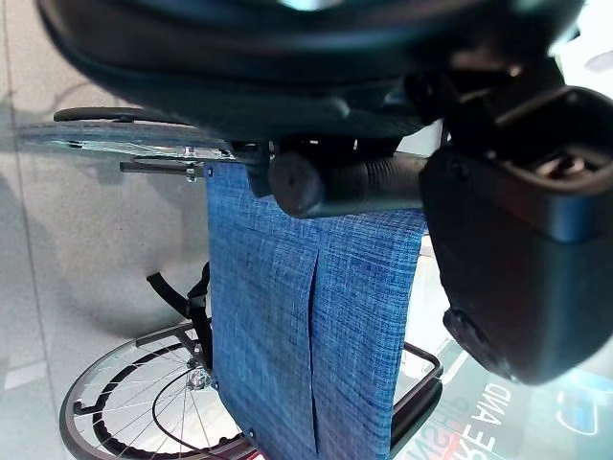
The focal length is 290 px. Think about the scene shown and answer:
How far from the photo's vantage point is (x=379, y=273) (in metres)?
0.235

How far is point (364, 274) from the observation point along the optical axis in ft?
0.805

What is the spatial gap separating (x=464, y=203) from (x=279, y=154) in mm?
69

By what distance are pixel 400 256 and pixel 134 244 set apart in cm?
68.8

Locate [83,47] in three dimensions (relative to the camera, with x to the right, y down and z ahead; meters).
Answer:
(-0.034, -0.028, 0.041)

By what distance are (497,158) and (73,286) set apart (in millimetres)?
799

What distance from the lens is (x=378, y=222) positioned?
0.235m

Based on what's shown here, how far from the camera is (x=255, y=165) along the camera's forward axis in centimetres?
12.1

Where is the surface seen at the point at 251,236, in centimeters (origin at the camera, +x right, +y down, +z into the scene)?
(-8.3, -0.4, 35.3)

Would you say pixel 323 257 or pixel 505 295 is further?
pixel 323 257

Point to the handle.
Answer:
[345,185]

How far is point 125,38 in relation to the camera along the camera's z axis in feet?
0.131

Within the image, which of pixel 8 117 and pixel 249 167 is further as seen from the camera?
pixel 8 117

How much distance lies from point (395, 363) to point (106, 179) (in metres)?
0.691

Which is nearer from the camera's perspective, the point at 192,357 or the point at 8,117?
the point at 8,117

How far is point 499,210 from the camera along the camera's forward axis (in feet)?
0.175

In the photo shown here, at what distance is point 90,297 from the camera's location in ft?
2.103

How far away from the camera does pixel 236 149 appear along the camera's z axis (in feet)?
0.373
